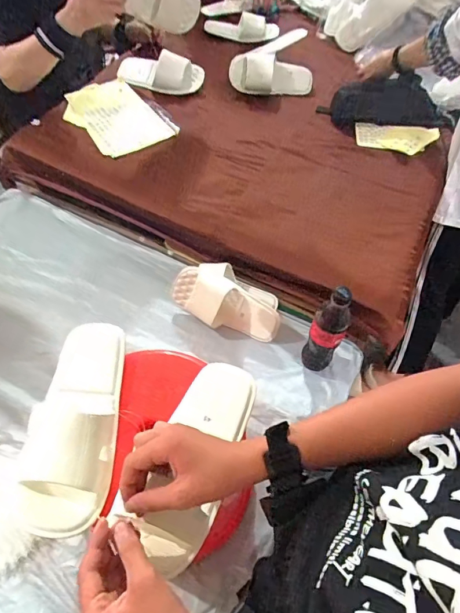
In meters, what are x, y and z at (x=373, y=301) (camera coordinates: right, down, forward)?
(0.295, -0.009, 0.881)

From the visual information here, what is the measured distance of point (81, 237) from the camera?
3.443ft

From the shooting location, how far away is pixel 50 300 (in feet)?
3.139

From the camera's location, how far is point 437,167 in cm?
108.2

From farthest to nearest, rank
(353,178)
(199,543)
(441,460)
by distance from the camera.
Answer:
(353,178), (199,543), (441,460)

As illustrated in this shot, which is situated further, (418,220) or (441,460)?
(418,220)

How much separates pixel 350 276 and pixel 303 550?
613mm

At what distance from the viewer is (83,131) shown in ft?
3.621

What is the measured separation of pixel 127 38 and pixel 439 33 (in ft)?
2.830

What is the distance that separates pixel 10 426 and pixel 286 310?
59.6cm

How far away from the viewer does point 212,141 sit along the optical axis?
108.9 centimetres

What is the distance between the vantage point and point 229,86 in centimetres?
120.9

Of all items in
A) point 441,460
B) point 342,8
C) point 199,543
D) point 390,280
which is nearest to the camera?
point 441,460

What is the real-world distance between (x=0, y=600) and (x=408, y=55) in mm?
1320

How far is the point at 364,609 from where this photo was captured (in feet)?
0.988

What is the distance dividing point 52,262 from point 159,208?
0.277 m

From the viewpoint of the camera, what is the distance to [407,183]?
104.7cm

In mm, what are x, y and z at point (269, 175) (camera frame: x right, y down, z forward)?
(97, -315, 1066)

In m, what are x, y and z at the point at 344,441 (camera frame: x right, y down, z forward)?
(0.115, 0.135, 0.422)

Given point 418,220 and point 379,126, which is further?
point 379,126

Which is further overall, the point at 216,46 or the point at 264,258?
the point at 216,46

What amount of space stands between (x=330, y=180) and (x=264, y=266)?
11.40 inches

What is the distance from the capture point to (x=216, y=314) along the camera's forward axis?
2.976 feet
